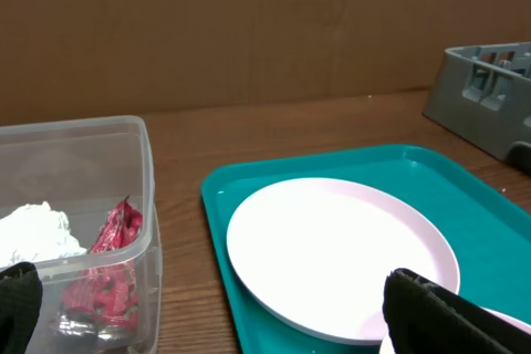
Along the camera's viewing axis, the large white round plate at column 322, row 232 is 34.1 cm out.
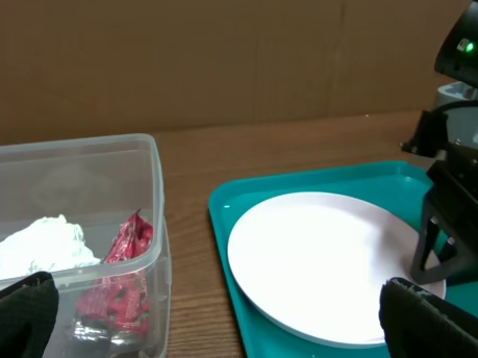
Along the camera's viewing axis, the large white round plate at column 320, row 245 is 33.9 cm out.
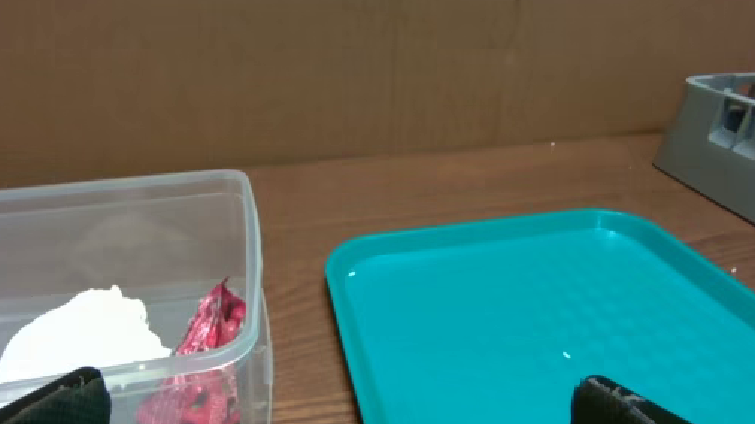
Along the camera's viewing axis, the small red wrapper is 20.4 cm out.
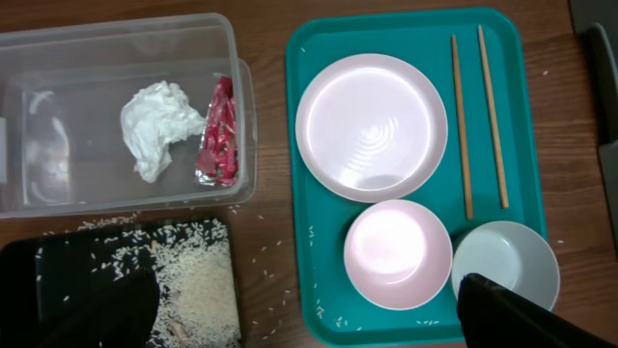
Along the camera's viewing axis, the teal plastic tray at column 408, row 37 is 41.4 cm out.
